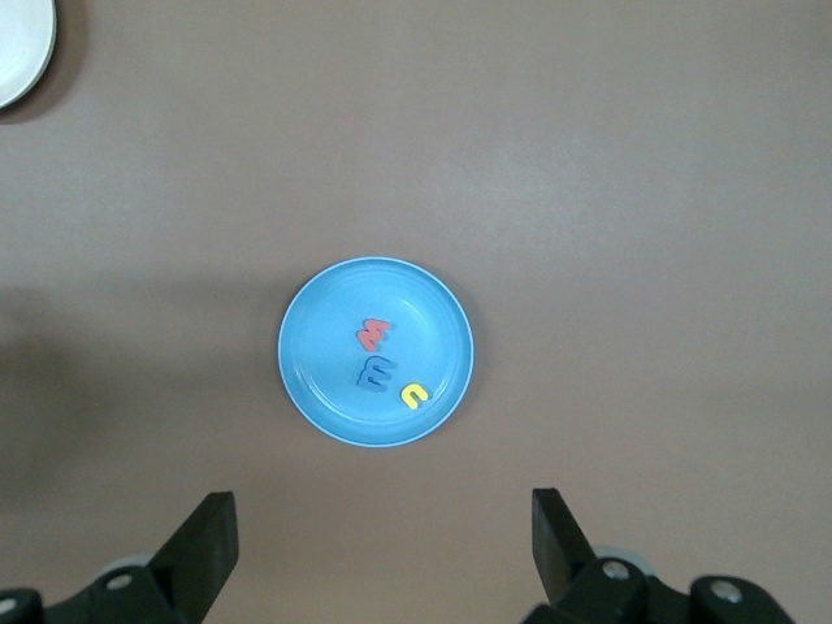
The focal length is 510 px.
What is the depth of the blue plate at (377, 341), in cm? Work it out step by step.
Actual size ≈ 19.7 cm
Edges: (278, 352), (472, 352)
Size in the image = 472 − 278 = 194 px
Depth = focal length × actual size / size in the image = 510 × 19.7 / 194 = 51.8 cm
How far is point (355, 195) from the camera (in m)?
0.51
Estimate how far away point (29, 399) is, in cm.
54.5
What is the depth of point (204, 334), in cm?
53.3
